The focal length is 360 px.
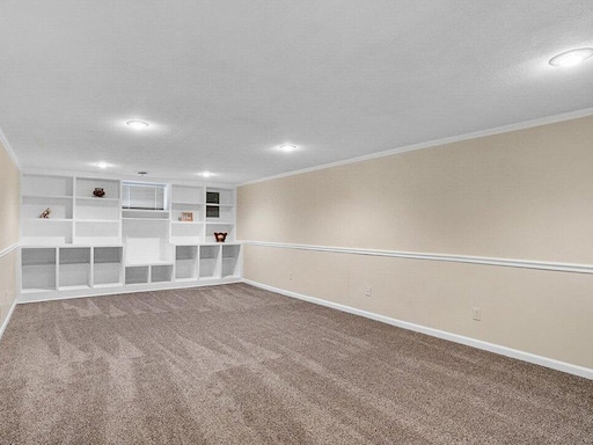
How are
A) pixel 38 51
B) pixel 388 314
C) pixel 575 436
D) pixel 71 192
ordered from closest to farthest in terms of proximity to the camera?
pixel 38 51, pixel 575 436, pixel 388 314, pixel 71 192

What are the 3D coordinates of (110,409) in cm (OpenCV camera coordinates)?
(-122, 123, 224)

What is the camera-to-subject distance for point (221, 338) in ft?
12.4

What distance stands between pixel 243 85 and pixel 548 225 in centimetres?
291

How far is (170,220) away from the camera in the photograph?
22.9 ft

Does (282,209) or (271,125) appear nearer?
(271,125)

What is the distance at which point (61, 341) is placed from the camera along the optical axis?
355cm

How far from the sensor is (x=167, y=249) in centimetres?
702

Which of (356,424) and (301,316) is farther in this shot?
(301,316)

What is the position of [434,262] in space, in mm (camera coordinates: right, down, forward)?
(1562, 456, 4197)

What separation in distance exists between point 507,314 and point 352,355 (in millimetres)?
1543

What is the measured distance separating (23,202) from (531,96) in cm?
697

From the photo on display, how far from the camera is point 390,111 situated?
309 centimetres

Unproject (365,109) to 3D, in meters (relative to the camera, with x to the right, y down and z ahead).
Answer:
(0.56, -0.93, 3.00)

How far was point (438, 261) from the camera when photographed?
13.7 feet

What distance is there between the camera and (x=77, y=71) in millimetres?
2143

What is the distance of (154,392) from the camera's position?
2.51 meters

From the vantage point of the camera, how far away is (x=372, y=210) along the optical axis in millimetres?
4922

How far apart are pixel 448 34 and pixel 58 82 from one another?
7.93ft

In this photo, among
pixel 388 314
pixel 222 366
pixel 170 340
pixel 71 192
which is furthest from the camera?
pixel 71 192

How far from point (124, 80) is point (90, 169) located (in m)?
4.35

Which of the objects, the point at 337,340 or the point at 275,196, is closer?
the point at 337,340

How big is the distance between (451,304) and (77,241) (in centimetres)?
594
